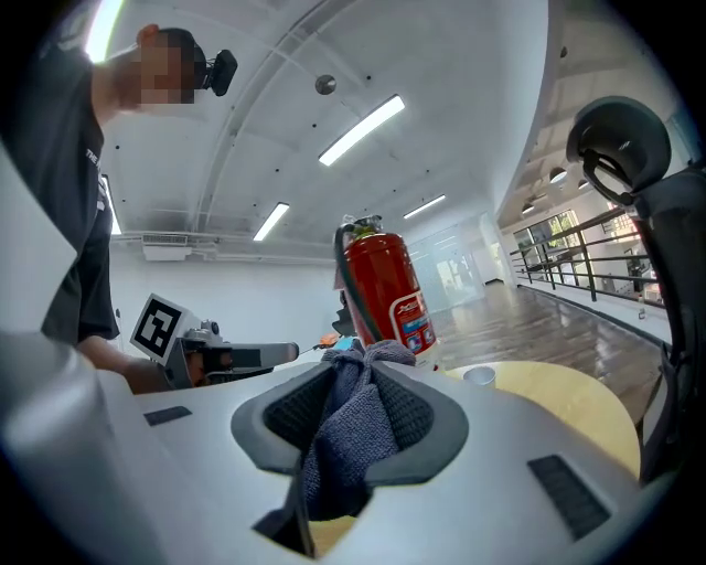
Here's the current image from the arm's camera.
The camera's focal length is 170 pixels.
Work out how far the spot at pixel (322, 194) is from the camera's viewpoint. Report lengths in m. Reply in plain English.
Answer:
The z-distance from the camera to the spot at pixel (322, 194) is 3.842m.
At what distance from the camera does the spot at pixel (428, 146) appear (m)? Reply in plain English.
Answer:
Measured from the camera, the spot at pixel (428, 146) is 3.019m away.
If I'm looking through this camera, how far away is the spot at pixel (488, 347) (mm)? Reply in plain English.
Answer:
The spot at pixel (488, 347) lies at roughly 1666mm from the camera.
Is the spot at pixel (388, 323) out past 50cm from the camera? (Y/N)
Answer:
N.
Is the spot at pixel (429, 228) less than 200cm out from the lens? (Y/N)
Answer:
N.
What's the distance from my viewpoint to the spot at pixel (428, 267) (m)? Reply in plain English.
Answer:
The camera sees the spot at pixel (428, 267) at a depth of 5.224m.
